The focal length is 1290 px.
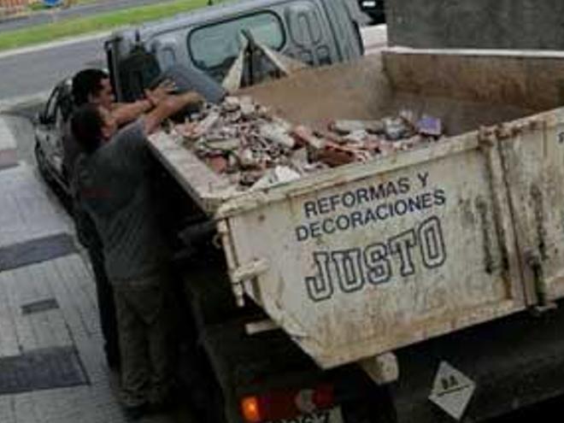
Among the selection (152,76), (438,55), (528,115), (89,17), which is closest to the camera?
(528,115)

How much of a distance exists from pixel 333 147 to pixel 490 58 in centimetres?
150

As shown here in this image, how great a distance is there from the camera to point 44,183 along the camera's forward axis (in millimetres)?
17774

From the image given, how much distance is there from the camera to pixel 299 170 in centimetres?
608

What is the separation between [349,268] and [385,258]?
0.16 meters

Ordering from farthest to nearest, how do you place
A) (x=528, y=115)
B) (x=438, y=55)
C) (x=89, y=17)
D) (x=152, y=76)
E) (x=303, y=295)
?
1. (x=89, y=17)
2. (x=152, y=76)
3. (x=438, y=55)
4. (x=528, y=115)
5. (x=303, y=295)

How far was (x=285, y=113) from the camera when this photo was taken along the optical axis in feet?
28.8

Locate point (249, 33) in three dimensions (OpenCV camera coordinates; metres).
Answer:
(-0.26, -1.43, 10.33)

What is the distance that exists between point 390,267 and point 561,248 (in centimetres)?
79

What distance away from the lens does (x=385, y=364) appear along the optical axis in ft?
16.9

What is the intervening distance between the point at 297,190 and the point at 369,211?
32 cm

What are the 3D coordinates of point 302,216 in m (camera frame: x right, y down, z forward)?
(0.08, 0.02, 4.91)

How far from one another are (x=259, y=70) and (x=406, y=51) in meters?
1.45

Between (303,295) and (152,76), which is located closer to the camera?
(303,295)

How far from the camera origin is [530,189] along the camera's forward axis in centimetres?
524

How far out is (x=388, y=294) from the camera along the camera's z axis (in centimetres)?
509

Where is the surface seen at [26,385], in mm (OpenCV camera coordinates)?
(-1825, 1247, 9174)

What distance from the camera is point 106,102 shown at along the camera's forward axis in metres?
7.76

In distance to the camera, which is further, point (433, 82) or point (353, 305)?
point (433, 82)

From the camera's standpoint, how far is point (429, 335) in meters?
5.20

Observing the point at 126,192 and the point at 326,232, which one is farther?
the point at 126,192

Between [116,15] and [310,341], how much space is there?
34.5m

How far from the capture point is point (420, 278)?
16.8ft
